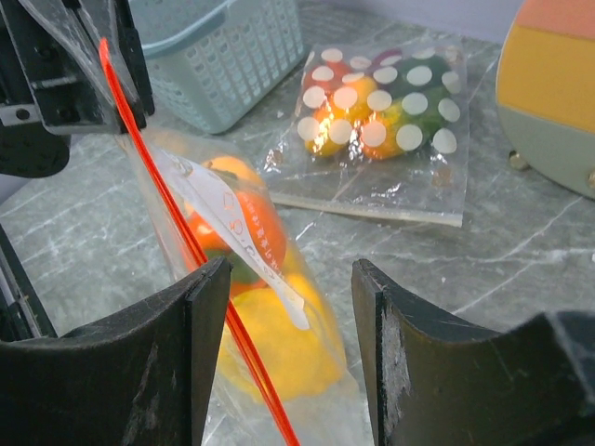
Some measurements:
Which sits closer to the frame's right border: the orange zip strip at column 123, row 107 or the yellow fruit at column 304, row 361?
The yellow fruit.

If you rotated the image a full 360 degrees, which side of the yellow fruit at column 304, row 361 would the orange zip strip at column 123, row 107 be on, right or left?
Left.

